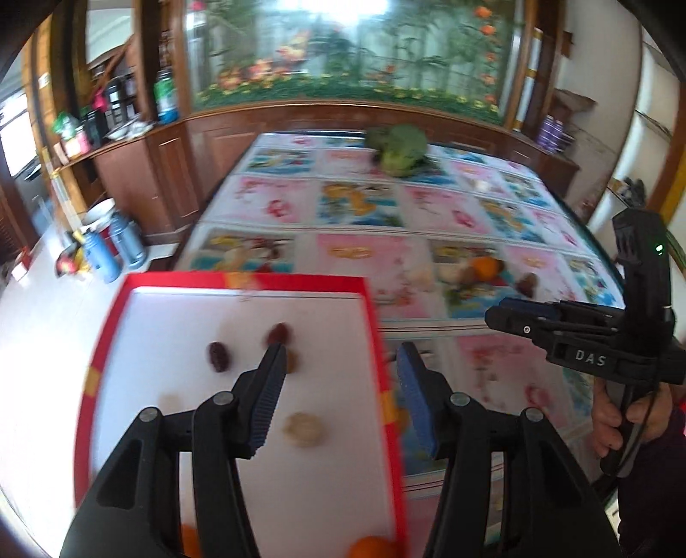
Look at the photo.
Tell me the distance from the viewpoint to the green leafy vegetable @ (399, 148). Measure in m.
Roughly 0.418 meters.

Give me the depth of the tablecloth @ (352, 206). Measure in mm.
Roughly 378 millimeters.

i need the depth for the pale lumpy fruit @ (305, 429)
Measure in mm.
Roughly 160 millimeters.

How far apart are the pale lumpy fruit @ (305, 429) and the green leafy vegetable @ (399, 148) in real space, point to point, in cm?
Roughly 44.5 centimeters.

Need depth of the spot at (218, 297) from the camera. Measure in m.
Roughly 0.244 meters.

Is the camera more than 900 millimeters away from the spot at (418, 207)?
No.

